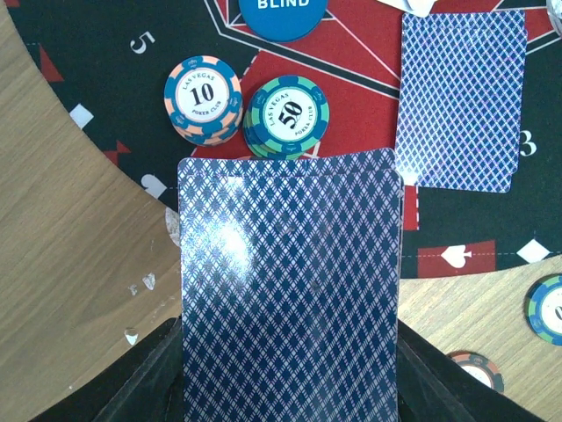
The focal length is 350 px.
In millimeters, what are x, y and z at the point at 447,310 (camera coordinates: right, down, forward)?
(95, 54, 194)

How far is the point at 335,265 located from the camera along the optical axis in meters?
0.079

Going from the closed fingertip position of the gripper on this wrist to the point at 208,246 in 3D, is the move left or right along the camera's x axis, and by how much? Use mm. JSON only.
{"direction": "left", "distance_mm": 17}

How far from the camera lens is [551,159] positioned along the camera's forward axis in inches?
7.25

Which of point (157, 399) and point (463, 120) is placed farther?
point (463, 120)

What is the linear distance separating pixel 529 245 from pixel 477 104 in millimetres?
83

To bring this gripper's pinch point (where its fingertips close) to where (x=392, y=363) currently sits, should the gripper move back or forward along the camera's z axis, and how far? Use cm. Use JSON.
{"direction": "back", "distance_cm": 1.9}

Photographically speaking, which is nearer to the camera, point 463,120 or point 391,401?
point 391,401

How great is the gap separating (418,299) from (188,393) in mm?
151

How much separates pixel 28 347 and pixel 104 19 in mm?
199

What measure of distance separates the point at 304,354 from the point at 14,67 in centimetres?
23.2

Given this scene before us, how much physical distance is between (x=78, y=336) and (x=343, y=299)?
0.636 ft

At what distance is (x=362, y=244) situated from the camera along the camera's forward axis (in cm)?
7.8

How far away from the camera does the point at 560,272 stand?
190 millimetres

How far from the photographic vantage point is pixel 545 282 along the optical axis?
18.7cm

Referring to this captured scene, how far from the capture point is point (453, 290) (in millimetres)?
193

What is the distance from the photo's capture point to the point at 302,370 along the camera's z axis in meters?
0.080

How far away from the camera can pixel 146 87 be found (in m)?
0.194

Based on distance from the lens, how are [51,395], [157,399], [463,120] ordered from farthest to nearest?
[51,395], [463,120], [157,399]

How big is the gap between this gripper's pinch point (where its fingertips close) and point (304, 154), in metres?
0.117

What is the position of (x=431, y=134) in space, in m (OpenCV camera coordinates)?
(0.082, -0.043, 0.185)

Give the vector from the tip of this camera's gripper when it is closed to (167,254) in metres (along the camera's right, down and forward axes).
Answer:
(-0.066, -0.011, 0.105)

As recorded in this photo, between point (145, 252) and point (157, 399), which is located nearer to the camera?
point (157, 399)

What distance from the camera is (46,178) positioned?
0.201 m

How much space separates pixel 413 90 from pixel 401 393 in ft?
0.514

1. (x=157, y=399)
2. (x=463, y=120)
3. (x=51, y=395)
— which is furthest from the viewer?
(x=51, y=395)

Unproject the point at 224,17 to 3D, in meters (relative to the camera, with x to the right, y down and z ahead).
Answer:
(-0.031, -0.109, 0.189)
